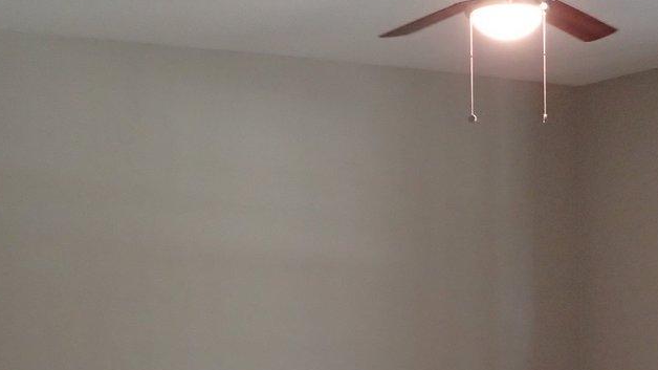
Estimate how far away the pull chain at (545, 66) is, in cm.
275.0
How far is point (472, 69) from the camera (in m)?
2.737
